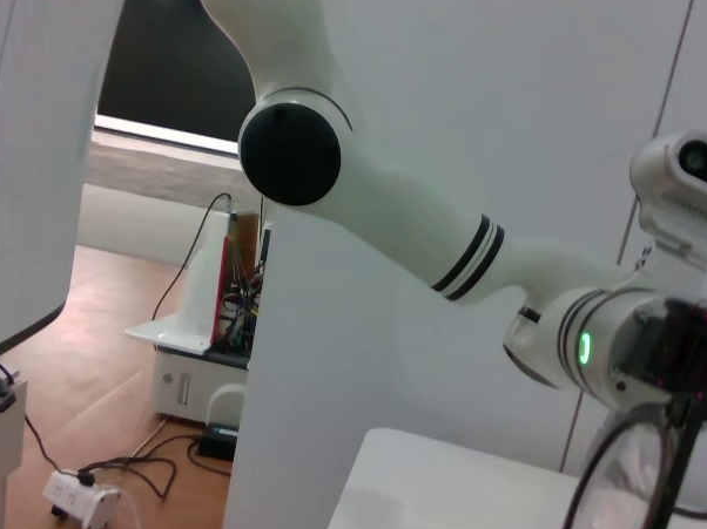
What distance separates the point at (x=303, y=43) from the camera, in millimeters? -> Approx. 393mm
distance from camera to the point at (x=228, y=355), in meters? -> Approx. 1.562m
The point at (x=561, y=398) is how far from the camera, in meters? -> Approx. 0.728m
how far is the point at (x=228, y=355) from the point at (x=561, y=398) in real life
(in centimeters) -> Approx. 96.8cm
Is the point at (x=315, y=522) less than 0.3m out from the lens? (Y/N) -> N
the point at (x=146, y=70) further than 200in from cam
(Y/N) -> N
